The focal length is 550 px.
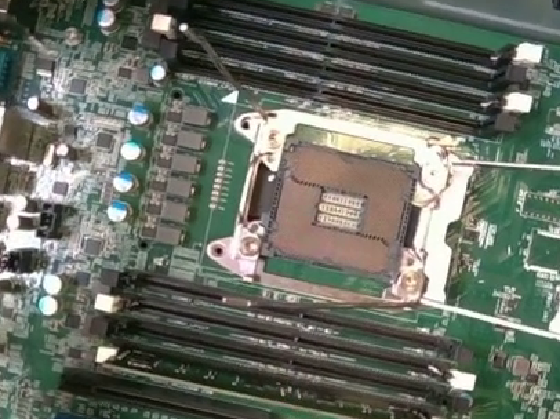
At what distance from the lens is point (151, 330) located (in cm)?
22.7

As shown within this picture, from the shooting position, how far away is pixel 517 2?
223 mm

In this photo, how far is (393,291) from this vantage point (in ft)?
0.771

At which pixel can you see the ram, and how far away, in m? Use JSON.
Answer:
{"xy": [282, 374], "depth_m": 0.231}

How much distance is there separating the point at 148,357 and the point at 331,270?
86 millimetres

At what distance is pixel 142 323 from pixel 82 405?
4.8 cm

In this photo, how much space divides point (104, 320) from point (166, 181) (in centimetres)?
6.5

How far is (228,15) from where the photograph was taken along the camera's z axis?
23.7cm

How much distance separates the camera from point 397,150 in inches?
9.47

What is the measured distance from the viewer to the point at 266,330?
230 mm

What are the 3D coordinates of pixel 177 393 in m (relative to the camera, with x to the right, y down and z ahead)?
(-0.045, 0.080, 0.232)

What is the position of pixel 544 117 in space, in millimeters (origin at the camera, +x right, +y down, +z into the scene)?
(116, -40, 244)

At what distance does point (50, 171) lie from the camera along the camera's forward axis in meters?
0.234

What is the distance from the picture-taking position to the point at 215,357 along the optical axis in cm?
23.2

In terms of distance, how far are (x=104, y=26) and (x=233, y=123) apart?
6.8 cm
